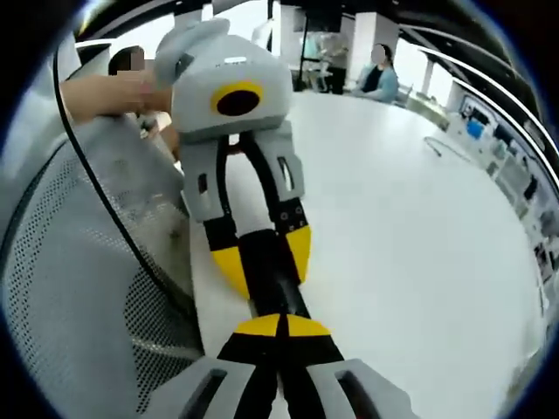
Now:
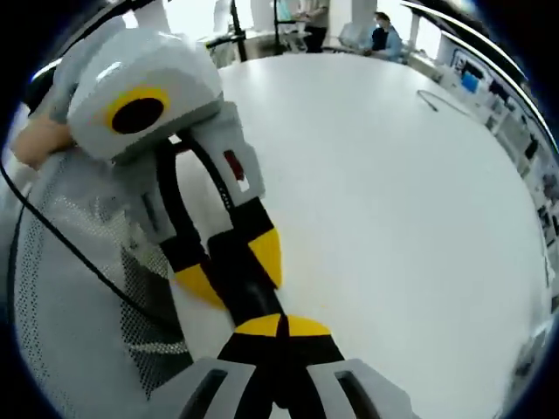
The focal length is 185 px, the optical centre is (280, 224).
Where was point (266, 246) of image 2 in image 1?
[300, 240]
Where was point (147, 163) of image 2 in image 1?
[210, 149]
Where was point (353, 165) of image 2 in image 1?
[365, 194]
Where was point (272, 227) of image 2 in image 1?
[306, 224]
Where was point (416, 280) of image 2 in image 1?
[415, 293]
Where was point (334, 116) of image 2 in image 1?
[351, 152]
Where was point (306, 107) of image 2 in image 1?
[327, 142]
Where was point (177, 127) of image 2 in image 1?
[250, 127]
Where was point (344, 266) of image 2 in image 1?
[355, 274]
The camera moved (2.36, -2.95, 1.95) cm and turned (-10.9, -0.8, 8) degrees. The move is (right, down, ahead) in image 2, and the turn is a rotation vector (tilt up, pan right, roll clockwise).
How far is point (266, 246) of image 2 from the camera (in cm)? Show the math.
Same point in image 1: (300, 240)
Lens distortion: small
With the camera's turn undone = (300, 240) rotated by (10.9, 0.8, -8) degrees = (302, 202)
Disparity in y = 202 − 246 = -44 px
Pixels from centre = 202 − 224 = -22 px
Depth = (focal length × move down − pixels from centre × move ahead) ÷ disparity = (185 × (-2.95) − (-22) × 1.95) ÷ (-44) = (-545.75 − (-42.9)) ÷ (-44) = -502.85 ÷ (-44) = 11.4 cm
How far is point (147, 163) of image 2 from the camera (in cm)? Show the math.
Same point in image 1: (210, 149)
Lens distortion: too large to triangulate
Estimated depth ≈ 8.3 cm
